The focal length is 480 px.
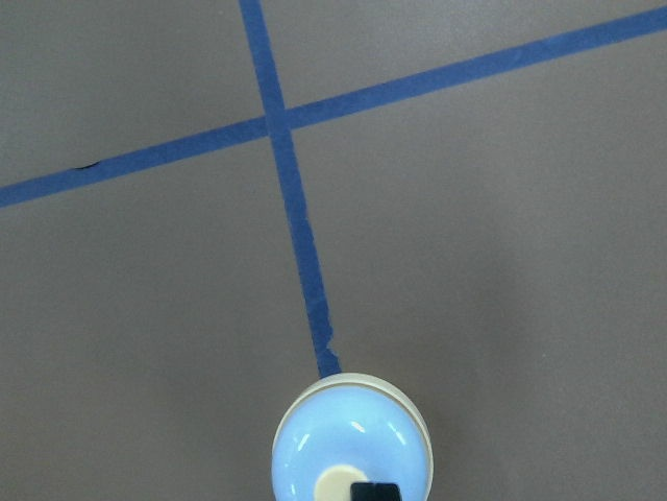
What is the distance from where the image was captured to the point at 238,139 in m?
0.23

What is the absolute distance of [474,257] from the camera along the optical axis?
208 mm

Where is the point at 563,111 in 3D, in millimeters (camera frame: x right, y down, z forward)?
(99, -60, 208)

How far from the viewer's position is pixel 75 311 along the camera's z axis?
23.1 cm

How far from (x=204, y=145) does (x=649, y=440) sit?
0.23m

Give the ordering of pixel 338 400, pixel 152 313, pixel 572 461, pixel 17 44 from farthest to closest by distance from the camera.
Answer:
pixel 17 44, pixel 152 313, pixel 572 461, pixel 338 400

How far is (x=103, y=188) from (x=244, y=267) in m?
0.08

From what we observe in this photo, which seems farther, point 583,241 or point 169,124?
point 169,124

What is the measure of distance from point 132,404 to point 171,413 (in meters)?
0.02

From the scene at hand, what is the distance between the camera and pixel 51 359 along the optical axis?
0.23 m

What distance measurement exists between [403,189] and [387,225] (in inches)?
0.70

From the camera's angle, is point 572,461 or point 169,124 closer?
point 572,461

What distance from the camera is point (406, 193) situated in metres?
0.21

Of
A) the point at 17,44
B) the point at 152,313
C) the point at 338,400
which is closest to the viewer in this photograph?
the point at 338,400

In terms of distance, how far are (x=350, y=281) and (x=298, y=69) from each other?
10.2 centimetres

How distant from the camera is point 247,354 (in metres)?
0.22

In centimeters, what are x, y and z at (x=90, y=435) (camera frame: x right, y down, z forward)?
(-11.4, 8.8, 22.5)

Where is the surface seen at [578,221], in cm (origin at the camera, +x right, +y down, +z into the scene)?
(10.4, -1.1, 20.4)

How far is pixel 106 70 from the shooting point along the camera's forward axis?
23.7cm

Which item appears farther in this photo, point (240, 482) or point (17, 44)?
point (17, 44)

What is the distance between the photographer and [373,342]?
0.691 ft

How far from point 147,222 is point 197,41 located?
91 mm

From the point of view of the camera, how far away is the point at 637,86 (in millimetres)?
205
